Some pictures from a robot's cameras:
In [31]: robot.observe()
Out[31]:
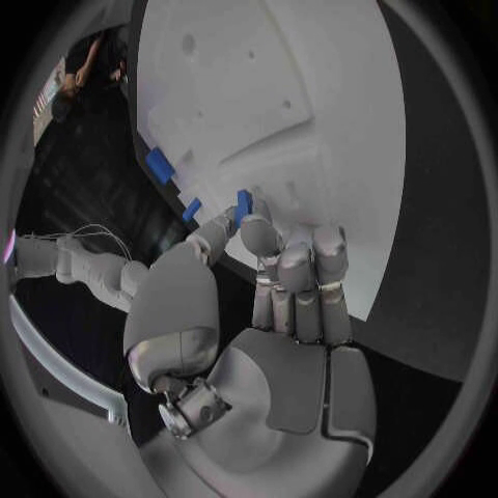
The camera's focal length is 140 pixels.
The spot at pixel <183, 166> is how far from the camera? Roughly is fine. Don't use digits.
twenty-one centimetres
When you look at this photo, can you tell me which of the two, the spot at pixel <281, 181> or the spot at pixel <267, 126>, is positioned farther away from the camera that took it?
the spot at pixel <281, 181>
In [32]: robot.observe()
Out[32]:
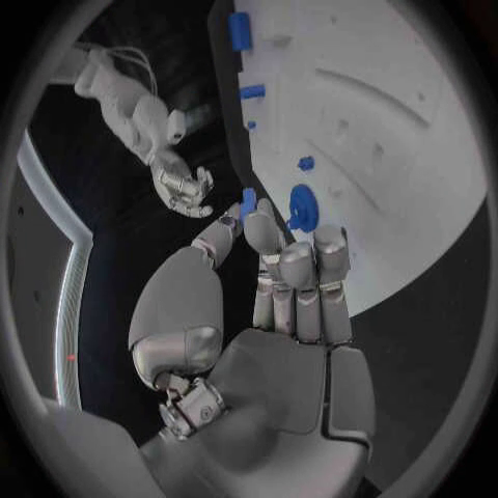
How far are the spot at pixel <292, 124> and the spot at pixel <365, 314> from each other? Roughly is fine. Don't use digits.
twenty-two centimetres
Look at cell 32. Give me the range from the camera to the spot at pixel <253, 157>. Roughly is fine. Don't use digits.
thirty-five centimetres
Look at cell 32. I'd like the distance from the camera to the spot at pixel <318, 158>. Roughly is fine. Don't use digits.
fourteen centimetres
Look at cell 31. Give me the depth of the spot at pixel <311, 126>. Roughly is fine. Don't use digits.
seven centimetres
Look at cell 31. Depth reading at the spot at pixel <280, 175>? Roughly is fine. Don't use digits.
ten centimetres
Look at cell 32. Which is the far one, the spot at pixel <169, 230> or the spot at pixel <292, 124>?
the spot at pixel <169, 230>
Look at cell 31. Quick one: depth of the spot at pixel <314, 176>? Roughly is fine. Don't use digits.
eight centimetres
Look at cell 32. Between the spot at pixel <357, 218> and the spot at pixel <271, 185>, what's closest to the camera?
the spot at pixel <357, 218>
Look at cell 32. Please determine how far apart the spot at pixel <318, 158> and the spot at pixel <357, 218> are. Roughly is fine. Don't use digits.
seven centimetres
